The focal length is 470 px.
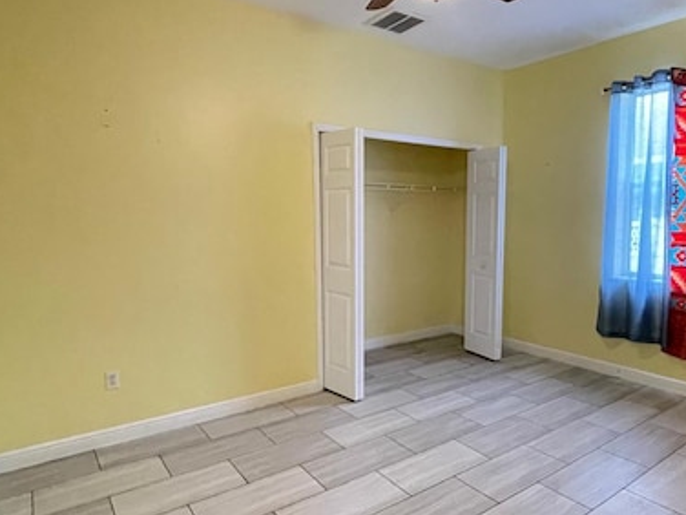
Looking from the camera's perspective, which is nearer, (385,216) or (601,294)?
(601,294)

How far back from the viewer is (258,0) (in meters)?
3.39

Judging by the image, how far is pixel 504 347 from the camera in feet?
16.4

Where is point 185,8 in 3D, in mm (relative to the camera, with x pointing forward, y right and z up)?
(3207, -1013, 1622)

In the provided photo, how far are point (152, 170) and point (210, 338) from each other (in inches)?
46.9

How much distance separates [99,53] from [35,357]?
181 cm

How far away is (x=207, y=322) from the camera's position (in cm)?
339

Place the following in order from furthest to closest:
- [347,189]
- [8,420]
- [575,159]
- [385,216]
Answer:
[385,216] > [575,159] > [347,189] > [8,420]

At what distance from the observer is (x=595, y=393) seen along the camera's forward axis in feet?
12.0

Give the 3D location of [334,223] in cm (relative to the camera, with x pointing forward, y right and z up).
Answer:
(369, -5, 26)

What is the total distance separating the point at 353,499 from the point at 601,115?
12.2 ft

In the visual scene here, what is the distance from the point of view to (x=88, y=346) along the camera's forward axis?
303cm

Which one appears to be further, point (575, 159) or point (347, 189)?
point (575, 159)

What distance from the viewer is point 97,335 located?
3048 millimetres

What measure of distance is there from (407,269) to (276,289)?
6.99 feet

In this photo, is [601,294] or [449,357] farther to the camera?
[449,357]

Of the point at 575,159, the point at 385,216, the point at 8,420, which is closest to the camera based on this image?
the point at 8,420

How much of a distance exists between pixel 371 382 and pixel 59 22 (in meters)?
3.28

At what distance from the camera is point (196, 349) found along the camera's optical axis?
3.37 metres

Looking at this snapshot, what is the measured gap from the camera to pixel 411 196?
535 cm

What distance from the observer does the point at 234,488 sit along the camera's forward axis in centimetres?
257

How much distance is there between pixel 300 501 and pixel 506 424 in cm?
156

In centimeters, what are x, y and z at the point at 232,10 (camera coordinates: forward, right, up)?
(337, -75, 171)
